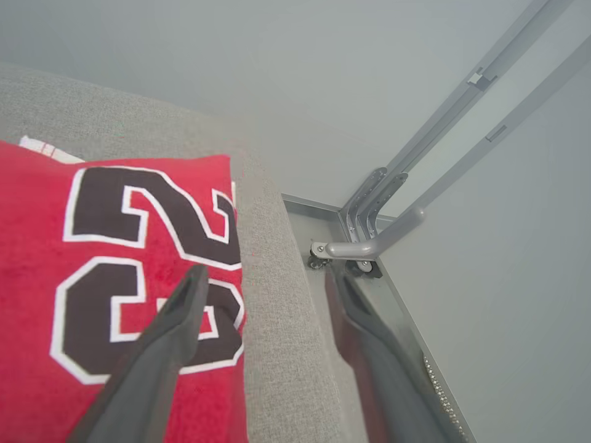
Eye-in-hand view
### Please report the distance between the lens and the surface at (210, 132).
That's 34.1 cm.

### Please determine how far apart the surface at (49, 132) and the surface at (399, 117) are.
About 66.0 cm, straight-line.

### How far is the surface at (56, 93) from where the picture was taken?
The depth is 26.6 cm.

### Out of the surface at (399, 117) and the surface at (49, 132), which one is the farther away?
The surface at (399, 117) is more distant.

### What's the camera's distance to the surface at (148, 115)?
Estimated at 30.7 cm.

